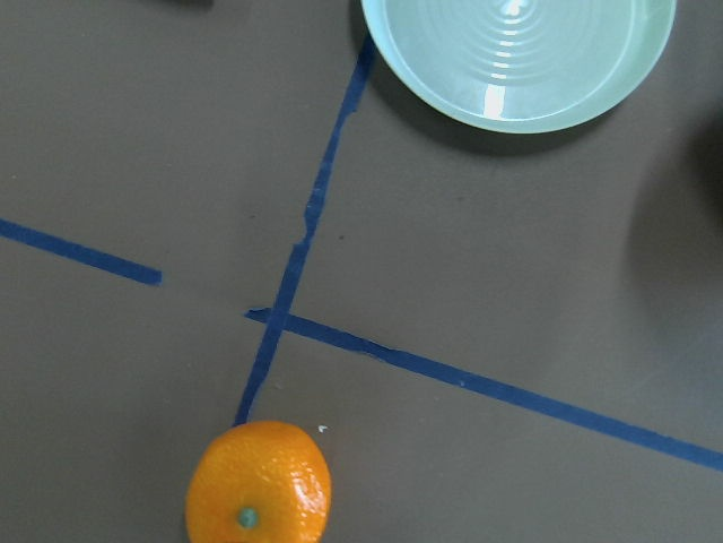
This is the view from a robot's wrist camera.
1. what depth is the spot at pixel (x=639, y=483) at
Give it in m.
Looks like 0.299 m.
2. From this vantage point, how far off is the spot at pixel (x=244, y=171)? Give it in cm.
31.2 cm or so.
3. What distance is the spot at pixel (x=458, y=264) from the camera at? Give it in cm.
I'd say 30.8 cm.
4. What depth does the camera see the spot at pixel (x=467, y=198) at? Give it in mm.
It's about 312 mm away.
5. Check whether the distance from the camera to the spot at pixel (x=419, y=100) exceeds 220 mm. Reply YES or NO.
YES.
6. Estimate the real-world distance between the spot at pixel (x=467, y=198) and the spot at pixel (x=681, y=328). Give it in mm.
My estimate is 147 mm.
